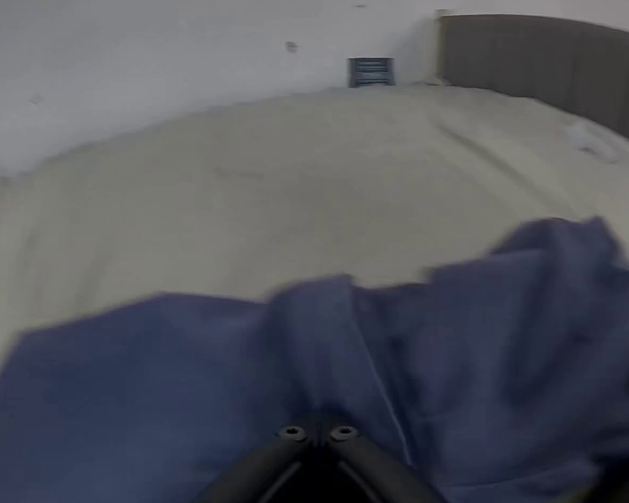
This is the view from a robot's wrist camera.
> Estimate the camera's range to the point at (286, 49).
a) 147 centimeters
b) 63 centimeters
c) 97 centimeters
c
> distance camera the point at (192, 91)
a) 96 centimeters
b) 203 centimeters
a
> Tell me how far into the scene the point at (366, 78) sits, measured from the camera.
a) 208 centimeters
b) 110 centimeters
b
